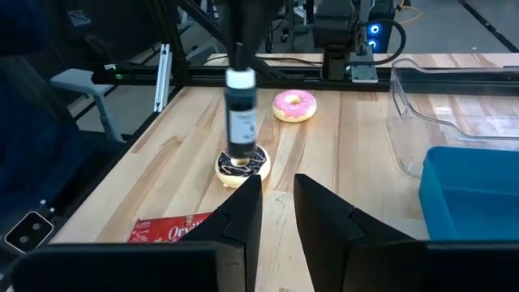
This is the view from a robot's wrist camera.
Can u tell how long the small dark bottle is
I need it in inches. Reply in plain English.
Around 3.8 inches, longest side.
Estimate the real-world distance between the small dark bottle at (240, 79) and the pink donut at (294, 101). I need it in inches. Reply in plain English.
Just about 10.6 inches.
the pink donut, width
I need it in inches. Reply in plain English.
My estimate is 3.2 inches.
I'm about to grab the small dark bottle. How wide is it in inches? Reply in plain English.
The small dark bottle: about 1.2 inches.
